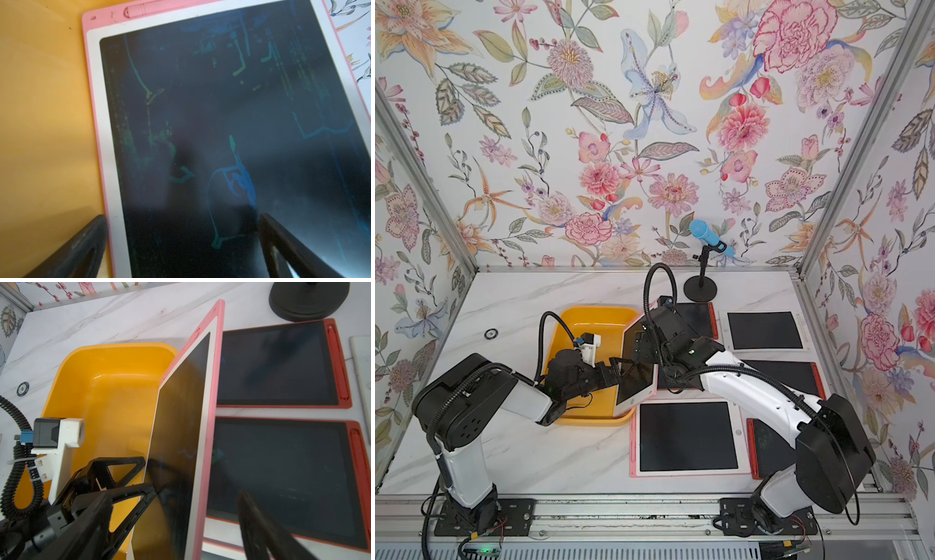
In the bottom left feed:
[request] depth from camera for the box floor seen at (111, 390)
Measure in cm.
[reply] 32 cm.
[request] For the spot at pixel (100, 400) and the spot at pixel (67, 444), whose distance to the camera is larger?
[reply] The spot at pixel (100, 400).
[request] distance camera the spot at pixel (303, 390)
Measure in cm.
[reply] 26 cm.
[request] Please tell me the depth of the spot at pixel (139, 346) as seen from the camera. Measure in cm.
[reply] 26 cm.
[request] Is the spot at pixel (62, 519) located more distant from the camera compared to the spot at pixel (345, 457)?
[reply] No.
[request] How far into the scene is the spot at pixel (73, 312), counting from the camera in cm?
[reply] 42 cm.
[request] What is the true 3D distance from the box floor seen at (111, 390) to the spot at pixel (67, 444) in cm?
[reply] 18 cm.
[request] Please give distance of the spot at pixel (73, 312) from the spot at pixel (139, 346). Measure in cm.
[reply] 36 cm.
